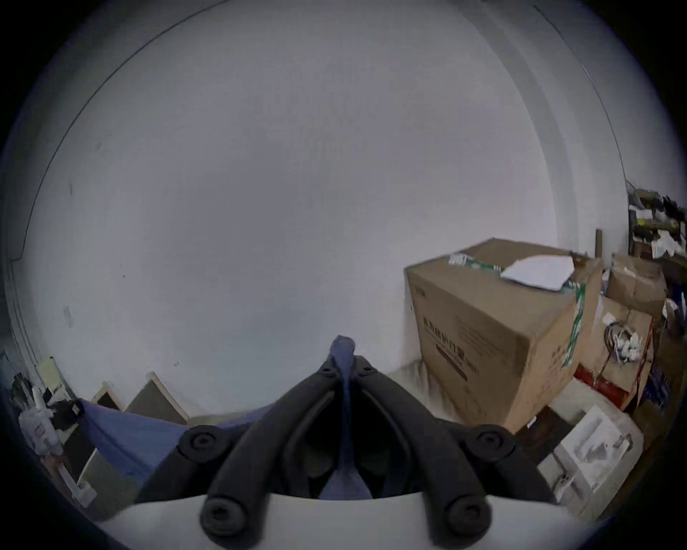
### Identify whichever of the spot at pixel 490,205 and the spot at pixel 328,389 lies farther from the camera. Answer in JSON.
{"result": "spot at pixel 490,205"}

